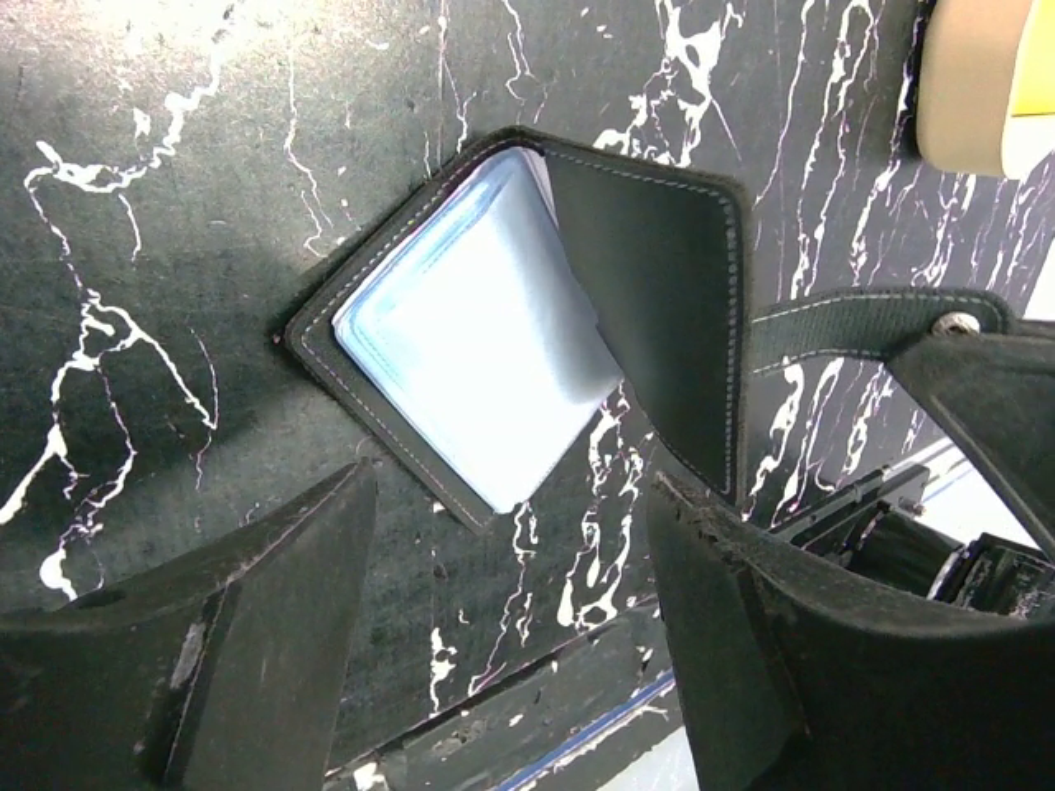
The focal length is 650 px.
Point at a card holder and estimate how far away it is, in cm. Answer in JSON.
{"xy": [620, 287], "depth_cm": 17.7}
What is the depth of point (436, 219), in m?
0.167
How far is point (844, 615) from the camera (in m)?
0.069
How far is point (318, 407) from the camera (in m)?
0.175
